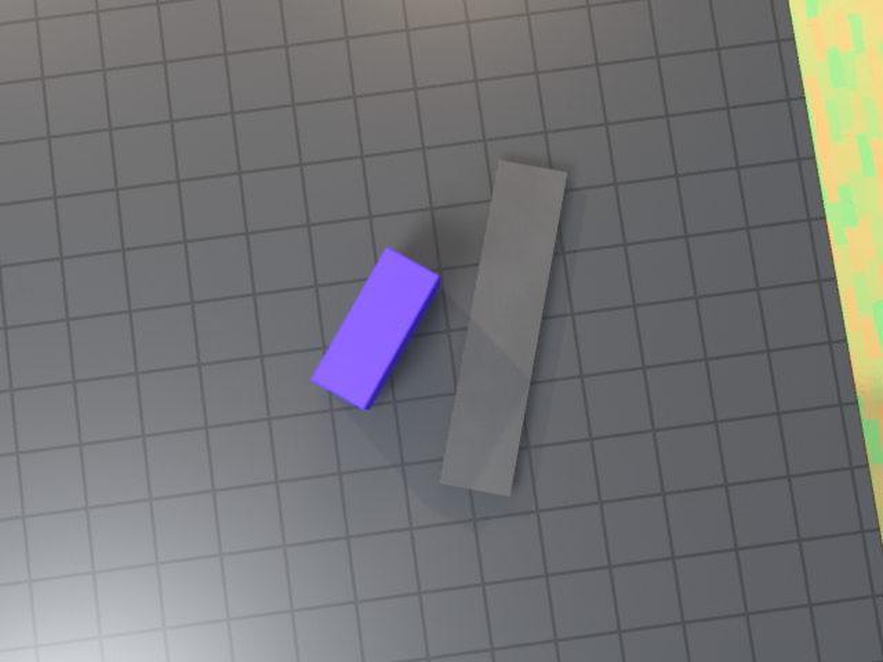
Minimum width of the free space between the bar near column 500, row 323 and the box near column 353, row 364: 1.7 cm
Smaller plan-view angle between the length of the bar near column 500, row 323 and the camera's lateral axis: 79°
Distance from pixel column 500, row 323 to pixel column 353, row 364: 7.5 cm
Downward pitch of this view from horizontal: 85°
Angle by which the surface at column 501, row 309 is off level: 0°
